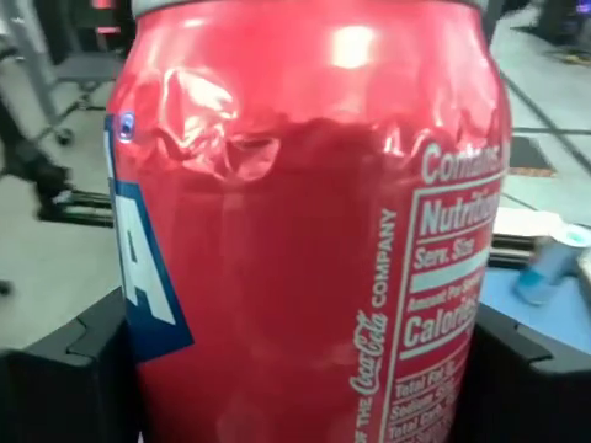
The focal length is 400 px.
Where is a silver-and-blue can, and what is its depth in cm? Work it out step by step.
Location: (562, 247)
Endpoints: (523, 298), (580, 226)
Size in pixels = √((580 − 523)² + (298 − 226)²) = 92 px
Physical size ≈ 13.6 cm
Depth = focal length × physical size ÷ size in pixels = 400 × 13.6 ÷ 92 = 59.1 cm
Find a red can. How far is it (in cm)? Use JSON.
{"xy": [308, 121], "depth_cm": 5.3}
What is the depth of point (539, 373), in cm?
5.8
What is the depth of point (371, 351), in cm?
6.2
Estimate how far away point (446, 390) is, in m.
0.070
